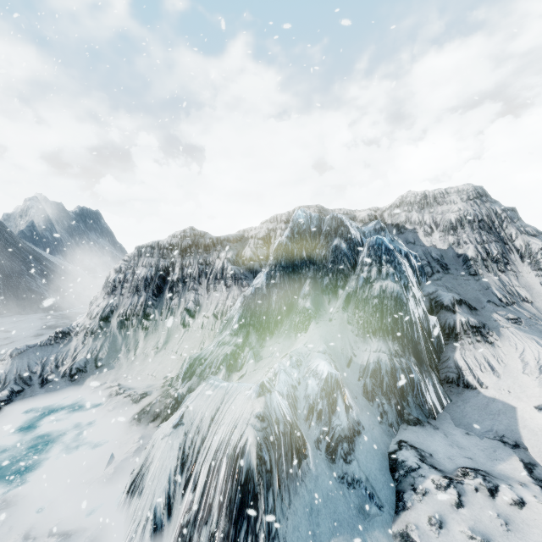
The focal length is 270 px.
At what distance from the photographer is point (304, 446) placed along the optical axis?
13.8ft

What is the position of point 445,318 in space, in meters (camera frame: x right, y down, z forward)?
(4.63, 1.25, 7.21)

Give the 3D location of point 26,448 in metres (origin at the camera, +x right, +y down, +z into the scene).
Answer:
(-5.62, 4.08, 6.24)

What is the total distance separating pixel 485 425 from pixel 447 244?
6782mm

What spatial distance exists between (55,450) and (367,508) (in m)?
6.51

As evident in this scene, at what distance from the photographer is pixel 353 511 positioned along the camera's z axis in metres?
3.64

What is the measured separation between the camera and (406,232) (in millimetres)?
11297

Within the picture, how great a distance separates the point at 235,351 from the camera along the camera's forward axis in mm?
7312

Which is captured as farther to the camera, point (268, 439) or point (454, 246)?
point (454, 246)

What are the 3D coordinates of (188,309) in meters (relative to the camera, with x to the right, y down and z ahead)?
(-3.32, 1.55, 10.88)

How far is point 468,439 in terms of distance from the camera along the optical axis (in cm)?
476

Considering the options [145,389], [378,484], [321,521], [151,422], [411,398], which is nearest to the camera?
[321,521]

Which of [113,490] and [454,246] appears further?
[454,246]

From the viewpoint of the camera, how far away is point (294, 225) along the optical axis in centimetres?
1049

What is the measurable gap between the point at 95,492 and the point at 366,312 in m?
6.75

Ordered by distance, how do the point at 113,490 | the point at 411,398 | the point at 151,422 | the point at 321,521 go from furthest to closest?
the point at 151,422 > the point at 411,398 > the point at 113,490 > the point at 321,521

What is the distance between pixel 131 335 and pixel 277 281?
6218 millimetres

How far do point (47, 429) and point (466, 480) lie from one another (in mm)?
8848

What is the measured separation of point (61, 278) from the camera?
2986 centimetres

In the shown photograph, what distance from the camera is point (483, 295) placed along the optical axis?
818 cm

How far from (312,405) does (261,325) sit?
3.22 meters

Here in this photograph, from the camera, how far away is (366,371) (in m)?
5.91
